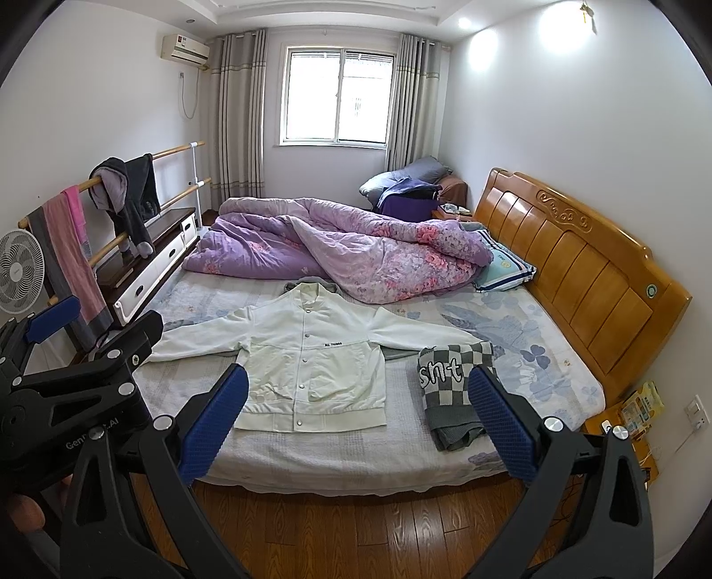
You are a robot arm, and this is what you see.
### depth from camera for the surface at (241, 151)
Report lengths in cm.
298.2 cm

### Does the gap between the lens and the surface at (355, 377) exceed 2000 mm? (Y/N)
N

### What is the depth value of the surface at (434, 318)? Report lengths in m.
1.148 m

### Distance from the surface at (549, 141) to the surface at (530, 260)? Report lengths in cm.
81.7 cm

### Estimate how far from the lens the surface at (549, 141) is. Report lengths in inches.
48.7 in

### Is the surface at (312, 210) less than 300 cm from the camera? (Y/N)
Y

